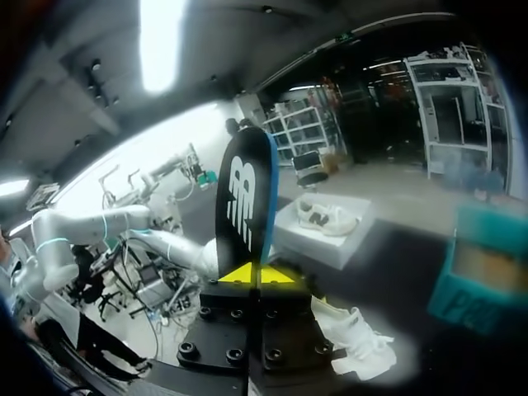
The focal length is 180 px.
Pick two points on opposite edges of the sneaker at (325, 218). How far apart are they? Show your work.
Physical size ≈ 11.4 cm
Edges: (323, 233), (328, 205)
Size in pixels = sqrt((328 - 323)^2 + (233 - 205)^2) = 28 px
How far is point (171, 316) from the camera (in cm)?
139.3
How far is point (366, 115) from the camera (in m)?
3.43
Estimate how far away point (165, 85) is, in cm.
314.7
